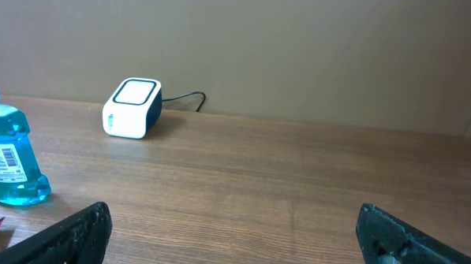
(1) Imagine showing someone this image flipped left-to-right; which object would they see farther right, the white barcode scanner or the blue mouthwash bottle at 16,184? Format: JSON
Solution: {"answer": "the blue mouthwash bottle"}
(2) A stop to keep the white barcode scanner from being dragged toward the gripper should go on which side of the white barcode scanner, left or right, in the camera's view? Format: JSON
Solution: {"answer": "right"}
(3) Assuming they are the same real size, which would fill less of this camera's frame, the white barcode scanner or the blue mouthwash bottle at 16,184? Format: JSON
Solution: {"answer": "the white barcode scanner"}
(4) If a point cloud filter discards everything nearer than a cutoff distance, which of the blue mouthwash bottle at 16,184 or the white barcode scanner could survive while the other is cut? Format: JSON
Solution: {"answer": "the white barcode scanner"}
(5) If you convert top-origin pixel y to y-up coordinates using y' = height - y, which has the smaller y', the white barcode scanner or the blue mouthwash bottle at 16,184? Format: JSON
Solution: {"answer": "the blue mouthwash bottle"}
